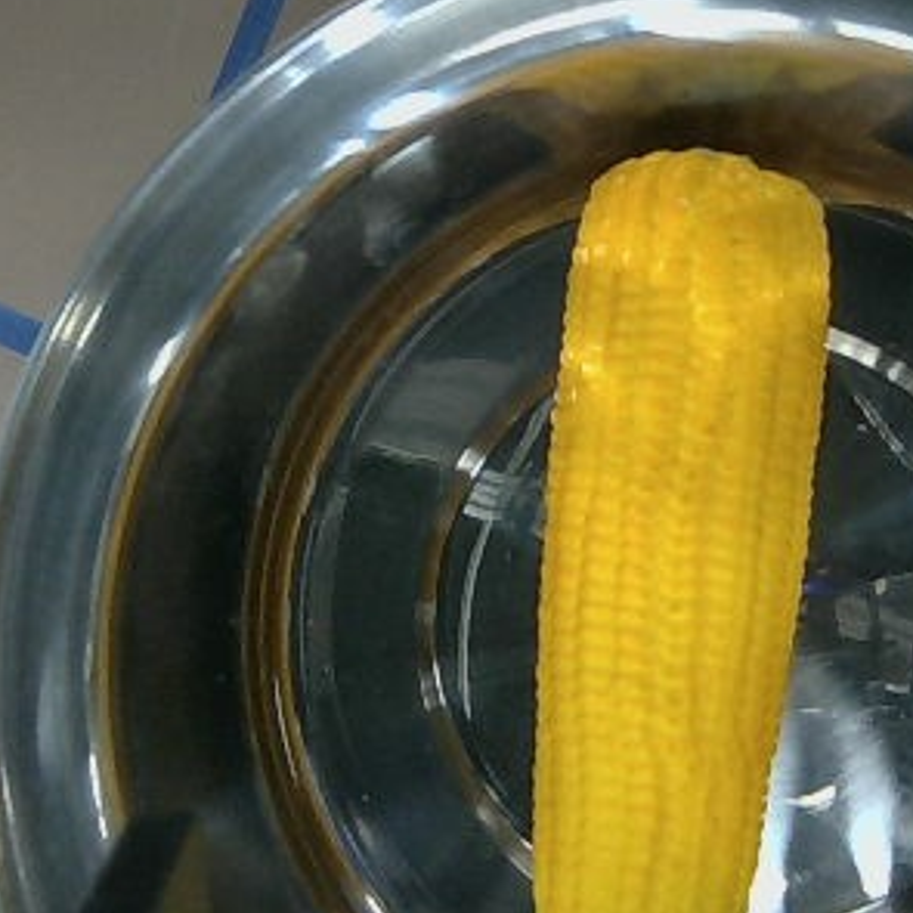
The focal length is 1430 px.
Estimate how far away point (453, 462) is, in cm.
31.0
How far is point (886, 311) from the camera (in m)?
0.294
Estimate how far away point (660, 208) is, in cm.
26.5
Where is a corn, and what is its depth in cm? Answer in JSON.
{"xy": [685, 416], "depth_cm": 25.8}
